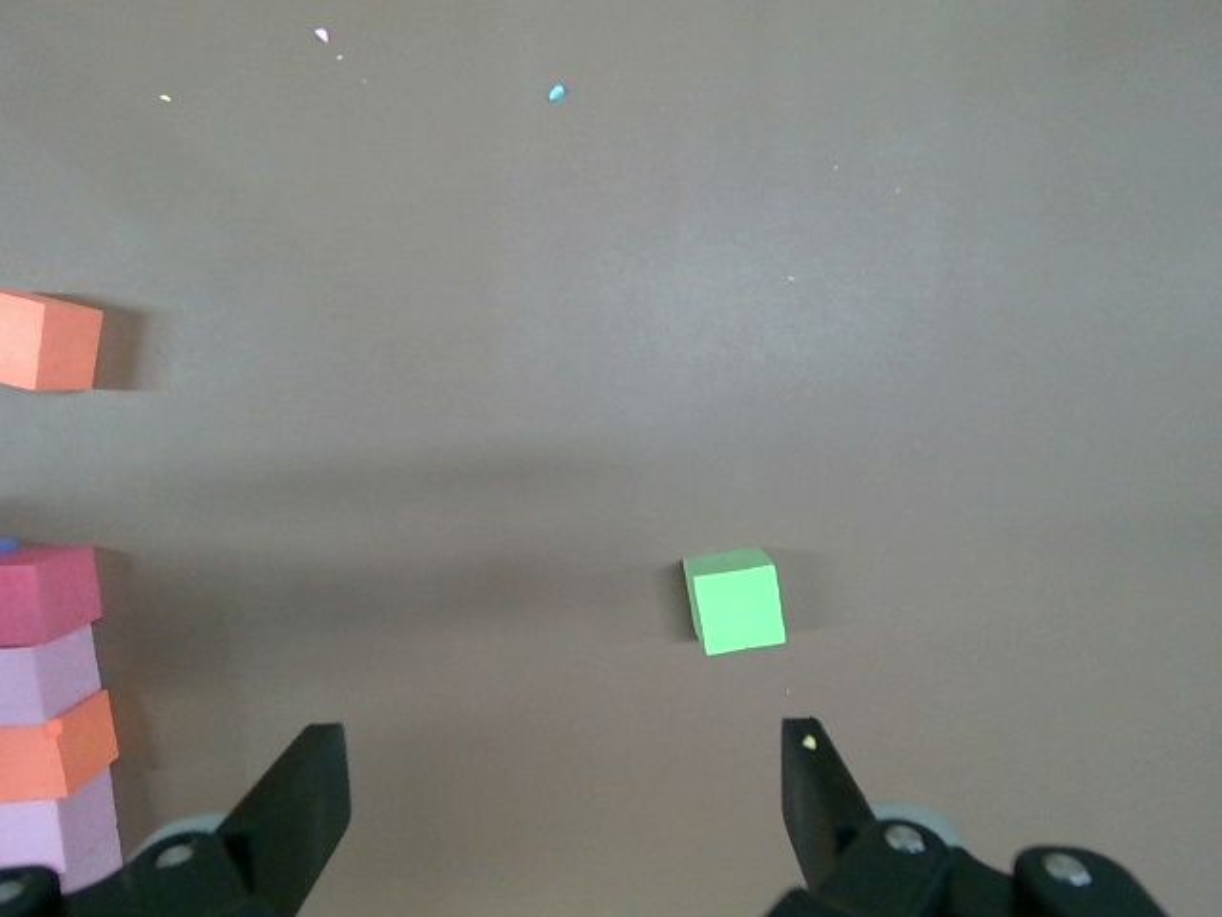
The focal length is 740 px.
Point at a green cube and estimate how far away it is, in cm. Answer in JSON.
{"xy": [732, 587], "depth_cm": 52.9}
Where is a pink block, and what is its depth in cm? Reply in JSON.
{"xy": [48, 583], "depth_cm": 53.6}
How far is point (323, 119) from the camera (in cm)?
54.9
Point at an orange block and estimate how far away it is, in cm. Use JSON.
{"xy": [48, 759], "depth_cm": 54.2}
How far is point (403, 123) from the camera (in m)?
0.549
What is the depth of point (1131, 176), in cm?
55.3
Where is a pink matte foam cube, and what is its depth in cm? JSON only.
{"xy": [44, 831], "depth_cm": 55.0}
